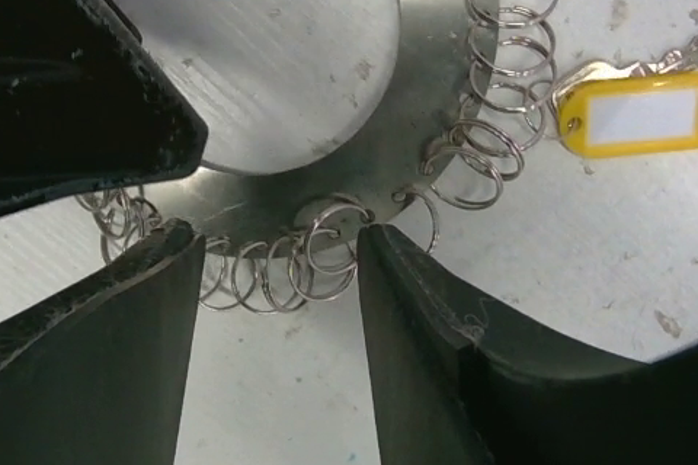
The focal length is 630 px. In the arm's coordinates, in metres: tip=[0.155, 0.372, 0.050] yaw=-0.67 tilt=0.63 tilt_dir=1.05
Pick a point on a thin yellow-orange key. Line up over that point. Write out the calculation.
Thin yellow-orange key: at (659, 112)
Where the gripper would land: (295, 175)
Gap right in the image ≈ 0.102 m
Gap up in the image ≈ 0.022 m
Image right, in the arm's axes = (cos(yaw), sin(yaw)) = (cos(-0.67), sin(-0.67)) = (0.784, -0.621)
Image up, in the arm's axes = (-sin(yaw), cos(yaw)) = (0.621, 0.784)
Move = gap right × image right + gap up × image up = 0.102 × (0.784, -0.621) + 0.022 × (0.621, 0.784) = (0.094, -0.046) m
New position = tip + move = (0.155, 0.372) + (0.094, -0.046) = (0.249, 0.326) m
Length of the move = √(0.094² + (-0.046)²) = 0.105 m
Lined up to begin with (within 0.02 m)? 0.105 ≥ 0.02, so no
